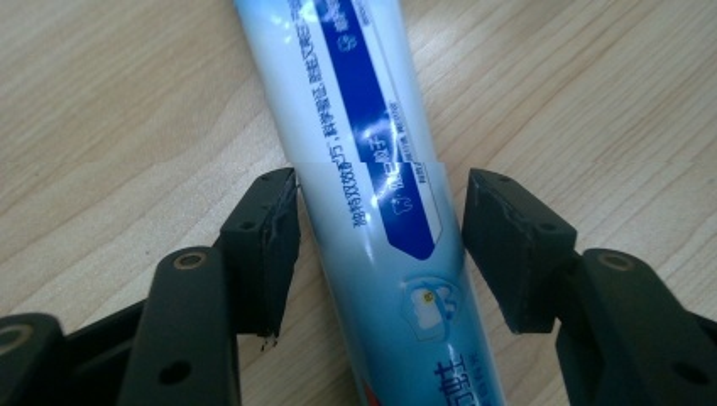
Measure how much further back pixel (137, 219) is relative to pixel (440, 342). Report lengths in mm.
27mm

Which is more close to camera, pixel (399, 176) or pixel (43, 53)?
Pixel (399, 176)

How far away does pixel (501, 200) sit from the point where this was shot in mm?
83mm

